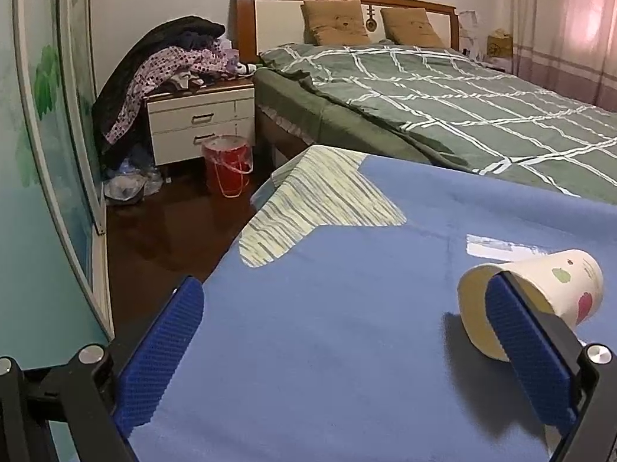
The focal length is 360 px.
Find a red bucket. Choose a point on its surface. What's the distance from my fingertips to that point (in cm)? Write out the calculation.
Where the fingertips would meet: at (339, 276), depth: about 13.1 cm
Red bucket: at (225, 164), depth: about 173.4 cm
Ahead = object depth - fingertip depth = 173.4 - 13.1 = 160.3 cm
Right of the fingertips: about -56.4 cm
Down from the fingertips: about -11.9 cm
Straight-line distance = sqrt(ahead^2 + right^2 + down^2) = sqrt(160.3^2 + (-56.4)^2 + (-11.9)^2) = 170.3 cm
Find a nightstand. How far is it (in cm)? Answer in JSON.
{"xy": [202, 123], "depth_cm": 177.5}
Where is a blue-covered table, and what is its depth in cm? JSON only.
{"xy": [314, 382], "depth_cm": 18.1}
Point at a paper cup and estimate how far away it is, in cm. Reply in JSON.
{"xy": [550, 294], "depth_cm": 16.3}
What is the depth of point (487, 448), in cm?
14.1
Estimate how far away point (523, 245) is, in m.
0.300
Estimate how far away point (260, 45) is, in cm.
207.2
